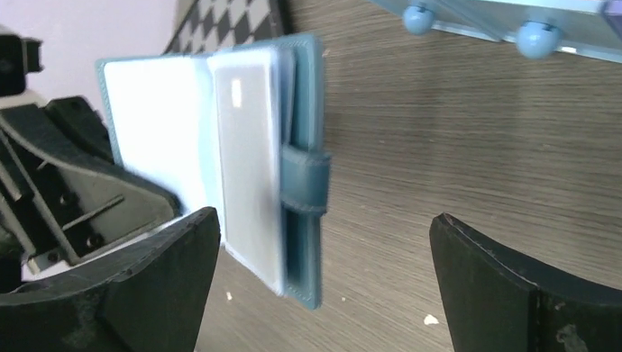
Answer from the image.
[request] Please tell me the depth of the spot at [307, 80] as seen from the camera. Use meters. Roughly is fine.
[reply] The distance between the lens and the spot at [307, 80] is 0.14 m.
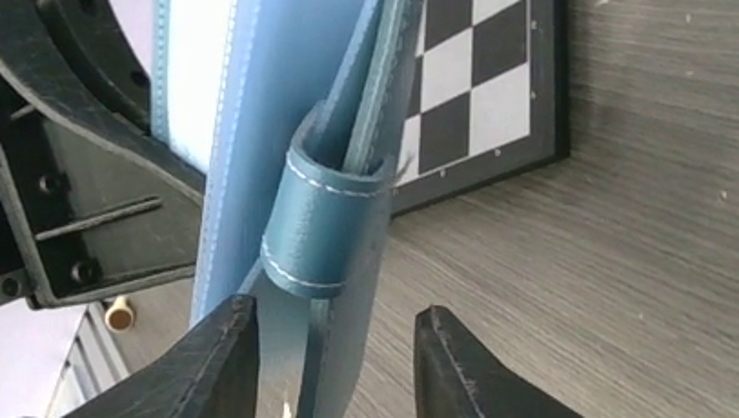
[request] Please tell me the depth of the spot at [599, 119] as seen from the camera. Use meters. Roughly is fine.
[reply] The distance between the lens and the spot at [599, 119] is 0.34 m.
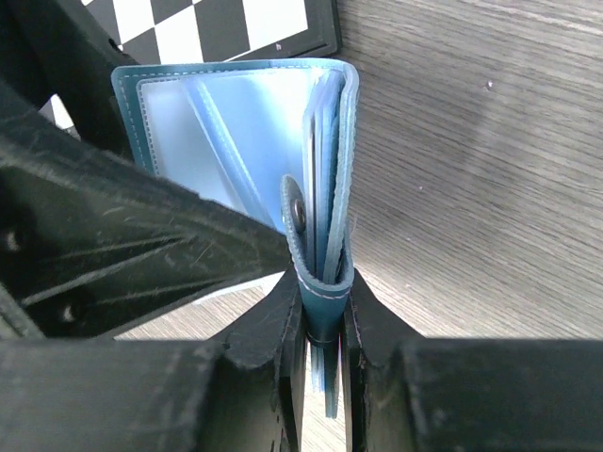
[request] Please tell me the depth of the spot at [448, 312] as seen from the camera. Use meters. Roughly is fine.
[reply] The distance between the lens and the spot at [448, 312] is 0.19 m.
